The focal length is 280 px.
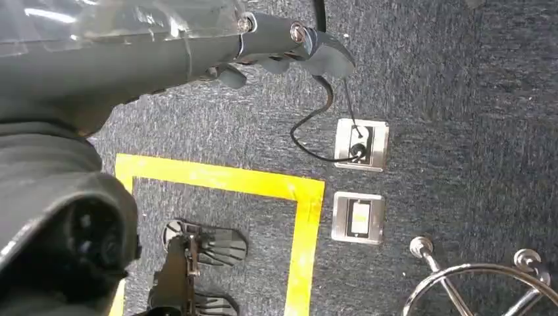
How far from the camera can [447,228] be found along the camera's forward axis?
0.628 meters

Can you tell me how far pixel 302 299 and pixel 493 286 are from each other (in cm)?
43.1

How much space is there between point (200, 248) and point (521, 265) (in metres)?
0.731

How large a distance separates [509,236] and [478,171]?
0.153 m

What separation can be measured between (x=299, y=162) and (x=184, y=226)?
347 millimetres

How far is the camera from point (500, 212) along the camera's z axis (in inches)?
23.94

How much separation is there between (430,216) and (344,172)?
8.42 inches

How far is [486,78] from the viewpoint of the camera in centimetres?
61.1

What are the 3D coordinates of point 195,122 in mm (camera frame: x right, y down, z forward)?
(-231, -95, 737)

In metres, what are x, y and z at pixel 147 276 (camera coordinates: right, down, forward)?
(-0.384, 0.331, 0.787)

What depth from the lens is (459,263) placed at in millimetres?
625

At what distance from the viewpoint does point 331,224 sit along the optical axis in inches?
26.68

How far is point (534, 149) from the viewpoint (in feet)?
1.954

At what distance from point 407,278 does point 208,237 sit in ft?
1.620

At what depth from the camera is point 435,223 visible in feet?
2.077

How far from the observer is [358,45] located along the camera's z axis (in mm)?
657

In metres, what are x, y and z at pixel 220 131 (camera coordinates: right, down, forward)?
(-0.163, -0.070, 0.725)

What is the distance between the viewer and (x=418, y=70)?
635 millimetres
